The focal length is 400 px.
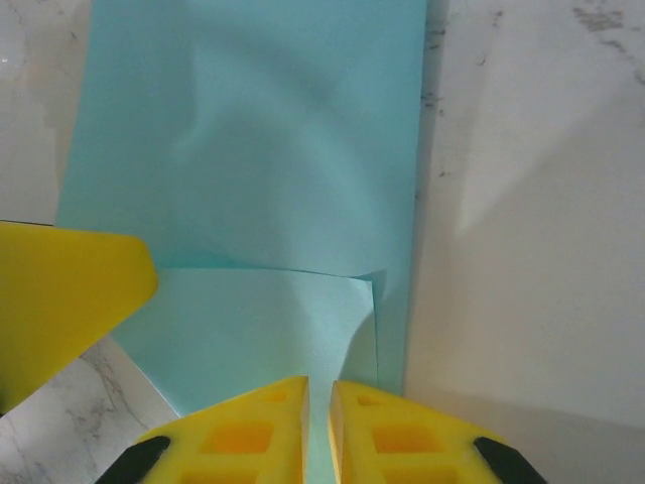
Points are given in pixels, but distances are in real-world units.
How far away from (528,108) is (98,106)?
11.9 cm

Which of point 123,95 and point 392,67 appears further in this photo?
point 123,95

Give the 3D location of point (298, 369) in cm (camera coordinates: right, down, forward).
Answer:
(-0.6, 3.0, 9.6)

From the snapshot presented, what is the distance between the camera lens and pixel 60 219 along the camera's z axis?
137 mm

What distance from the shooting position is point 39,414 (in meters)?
0.16

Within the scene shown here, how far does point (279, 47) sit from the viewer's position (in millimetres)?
88

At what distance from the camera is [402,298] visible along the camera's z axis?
0.08 metres

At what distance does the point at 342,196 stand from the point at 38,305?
62 mm

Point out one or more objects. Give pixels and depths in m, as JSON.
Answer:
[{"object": "paper", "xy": [252, 151], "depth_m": 0.095}]

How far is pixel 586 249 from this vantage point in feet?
0.22

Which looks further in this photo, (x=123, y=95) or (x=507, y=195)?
(x=123, y=95)

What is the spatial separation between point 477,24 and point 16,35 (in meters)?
0.16

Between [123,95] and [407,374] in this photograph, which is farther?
[123,95]

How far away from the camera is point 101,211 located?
0.13 meters

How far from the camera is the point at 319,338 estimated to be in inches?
3.62

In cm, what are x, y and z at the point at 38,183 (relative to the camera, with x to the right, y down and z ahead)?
(-10.4, -2.3, 14.4)

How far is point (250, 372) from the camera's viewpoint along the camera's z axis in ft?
0.34

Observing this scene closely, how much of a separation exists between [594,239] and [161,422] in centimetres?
12.8
